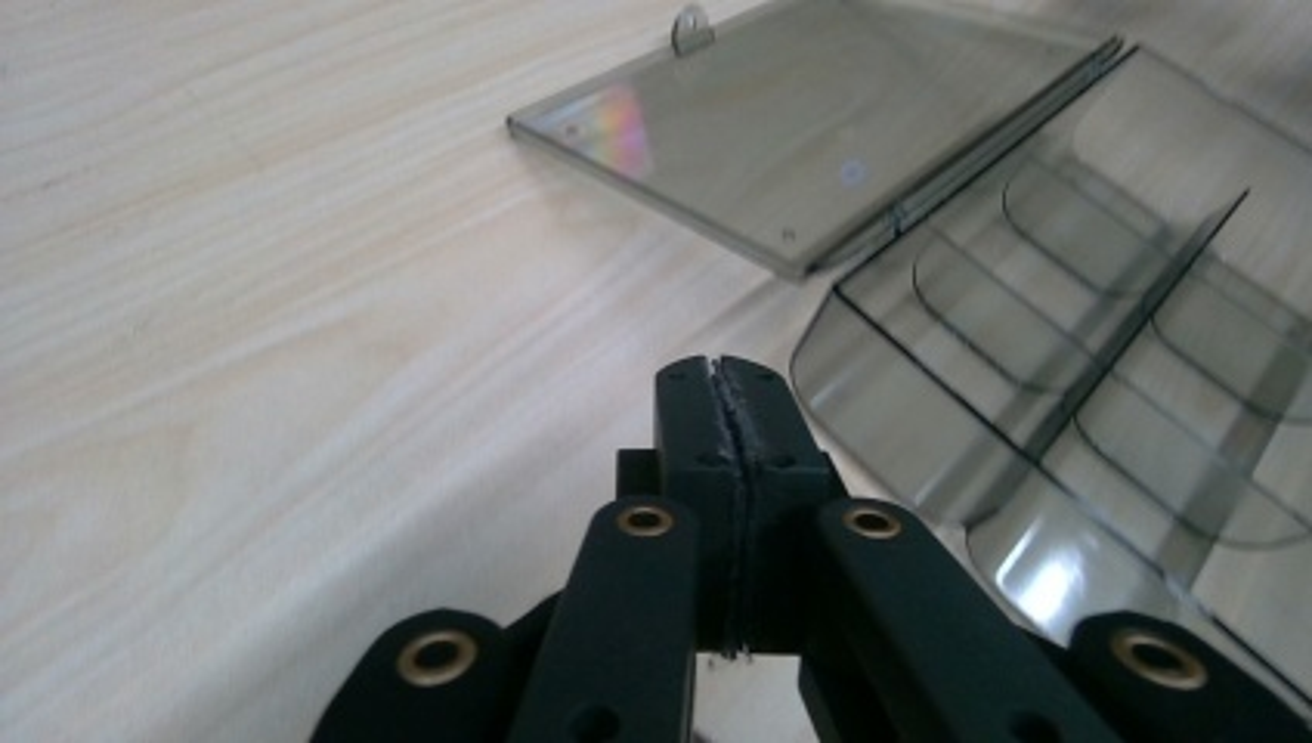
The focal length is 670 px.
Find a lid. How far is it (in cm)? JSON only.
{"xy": [793, 131], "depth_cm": 25.1}
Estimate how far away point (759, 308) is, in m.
0.206
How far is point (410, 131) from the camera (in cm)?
22.1
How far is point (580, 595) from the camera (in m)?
0.061
